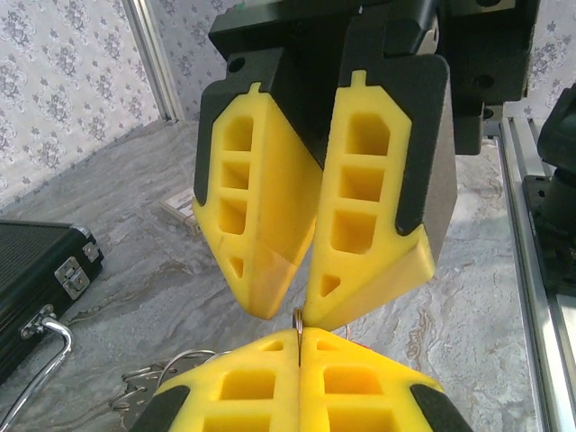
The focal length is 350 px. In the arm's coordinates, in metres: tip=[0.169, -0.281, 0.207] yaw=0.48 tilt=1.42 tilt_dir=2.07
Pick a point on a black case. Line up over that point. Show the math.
Black case: pixel (50, 261)
Where the gripper would land: (297, 349)
Error right in the image: about -0.255 m
Error up in the image: about 0.197 m
Image right, in the arm's axes = (cos(yaw), sin(yaw)) = (cos(0.48), sin(0.48)) = (0.887, 0.462)
Image up, in the arm's axes = (-sin(yaw), cos(yaw)) = (-0.462, 0.887)
Move = error right * image right + error up * image up = -0.255 * (0.887, 0.462) + 0.197 * (-0.462, 0.887) = (-0.317, 0.057) m
Goal = tip + move = (0.169, -0.281) + (-0.317, 0.057) = (-0.148, -0.224) m
Distance to move = sqrt((-0.317)^2 + 0.057^2) = 0.322 m
Already lined up (within 0.02 m)? 0.322 >= 0.02, so no
